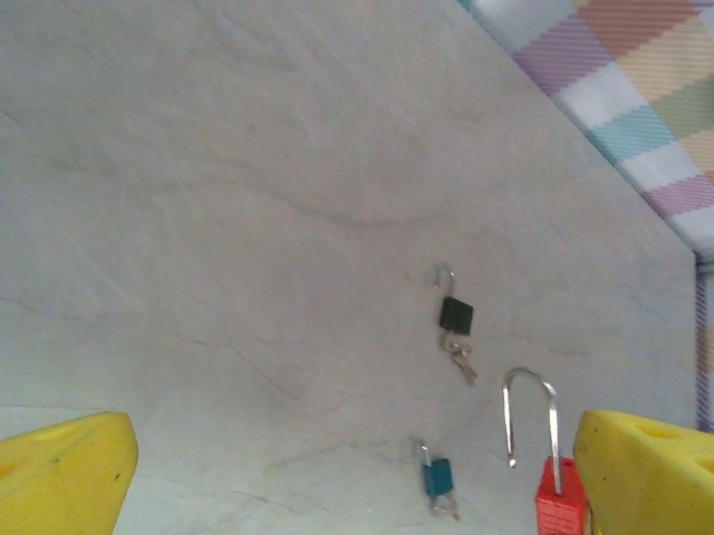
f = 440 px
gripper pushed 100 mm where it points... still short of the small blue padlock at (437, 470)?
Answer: yes
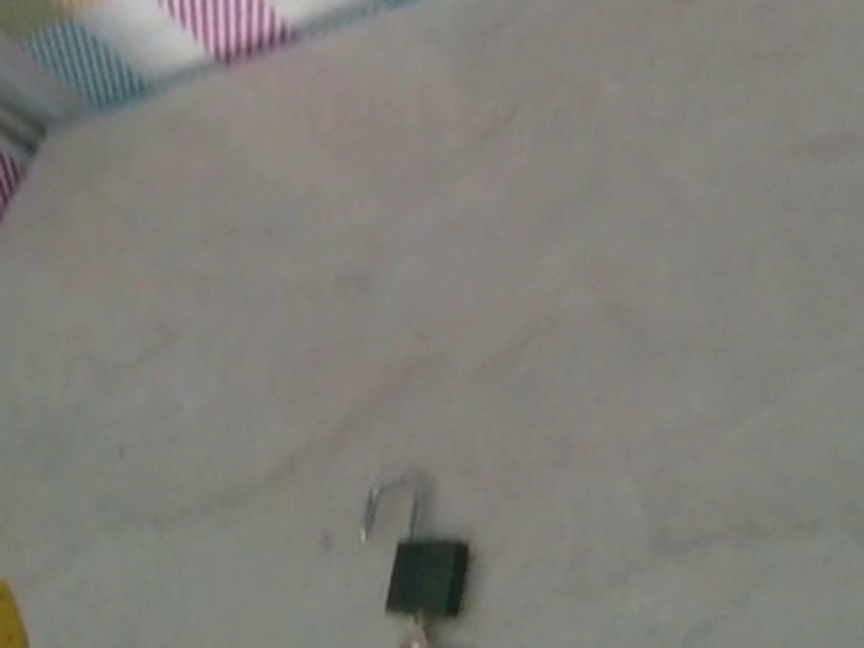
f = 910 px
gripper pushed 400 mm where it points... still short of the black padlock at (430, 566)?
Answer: no
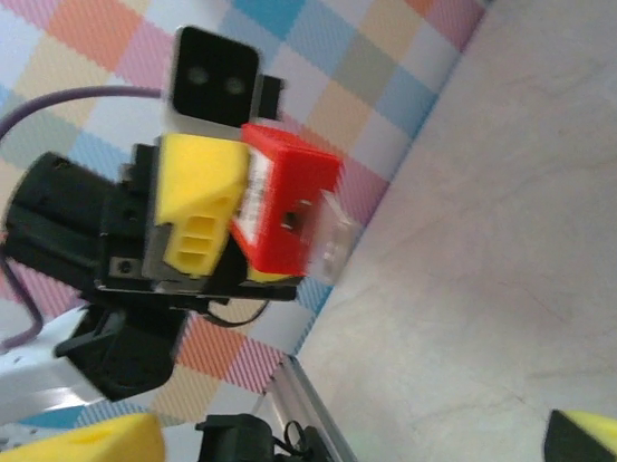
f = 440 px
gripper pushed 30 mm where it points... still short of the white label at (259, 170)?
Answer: yes
